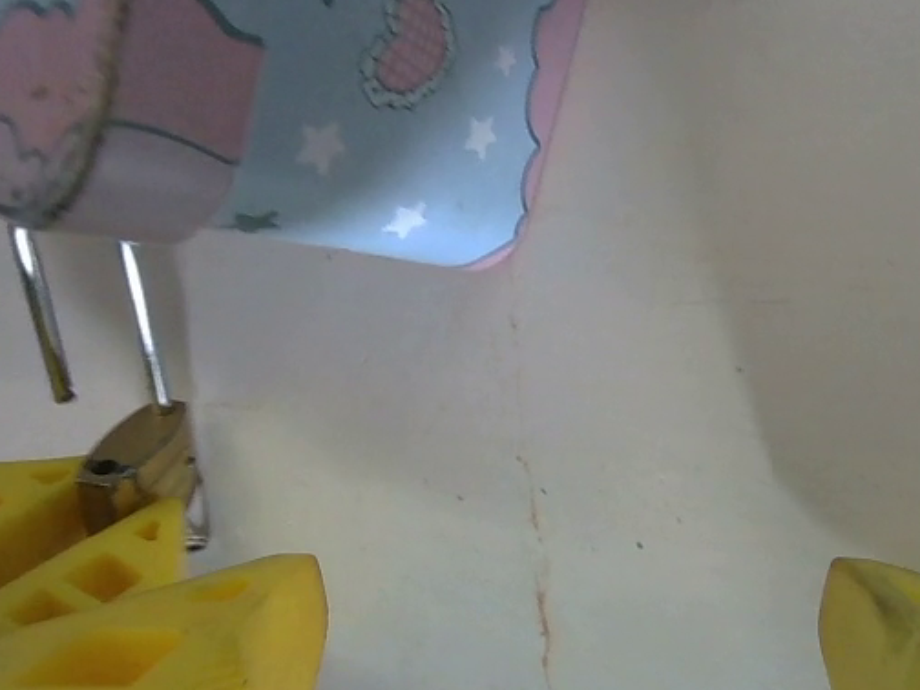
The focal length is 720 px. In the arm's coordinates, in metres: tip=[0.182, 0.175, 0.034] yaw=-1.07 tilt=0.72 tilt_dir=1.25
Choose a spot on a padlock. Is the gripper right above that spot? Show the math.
Padlock: pixel (139, 464)
Going straight down, the gripper lands at: (650, 552)
Error right in the image ≈ -0.112 m
Error up in the image ≈ 0.008 m
Image right, in the arm's axes = (cos(yaw), sin(yaw)) = (cos(-1.07), sin(-1.07)) = (0.480, -0.877)
Image up, in the arm's axes = (-sin(yaw), cos(yaw)) = (0.877, 0.480)
Move = error right · image right + error up · image up = -0.112 · (0.480, -0.877) + 0.008 · (0.877, 0.480) = (-0.047, 0.102) m
Goal = tip + move = (0.182, 0.175) + (-0.047, 0.102) = (0.135, 0.277) m
Distance to move = √((-0.047)² + 0.102²) = 0.112 m
Lined up (within 0.02 m)? 0.112 ≥ 0.02, so no
